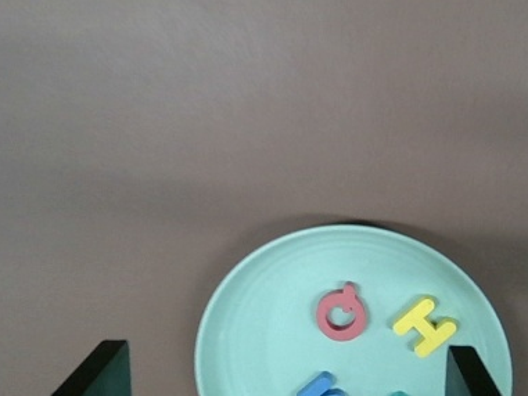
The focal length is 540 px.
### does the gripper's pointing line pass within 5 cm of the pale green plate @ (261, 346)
No

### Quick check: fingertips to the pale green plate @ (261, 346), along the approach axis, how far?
Roughly 19.4 cm ahead of the tips.

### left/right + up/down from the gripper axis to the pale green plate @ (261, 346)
The gripper should go 3.2 cm left and 7.6 cm down.

